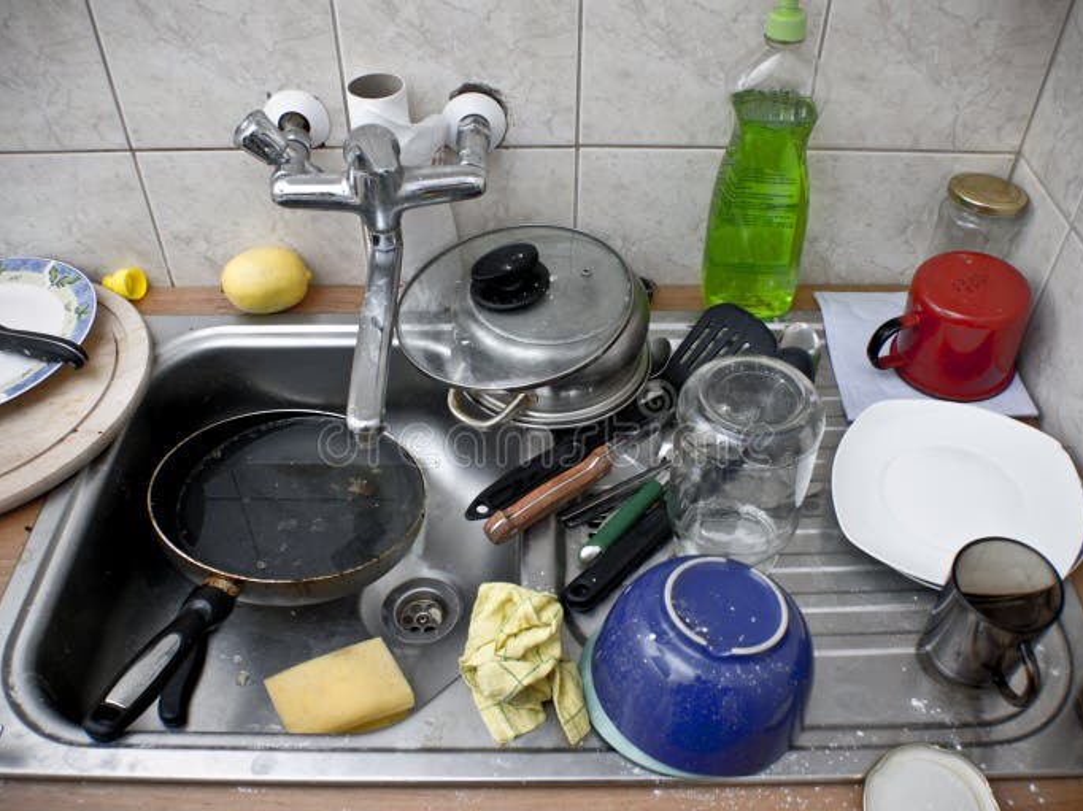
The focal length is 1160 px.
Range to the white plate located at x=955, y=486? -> About 36.5 inches from the camera.
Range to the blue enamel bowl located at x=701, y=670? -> About 28.5 inches from the camera.
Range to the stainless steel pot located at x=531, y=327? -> About 37.6 inches from the camera.
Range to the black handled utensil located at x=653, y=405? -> About 39.4 inches from the camera.
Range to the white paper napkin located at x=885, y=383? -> About 40.2 inches from the camera.
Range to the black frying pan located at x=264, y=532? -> About 39.5 inches from the camera.
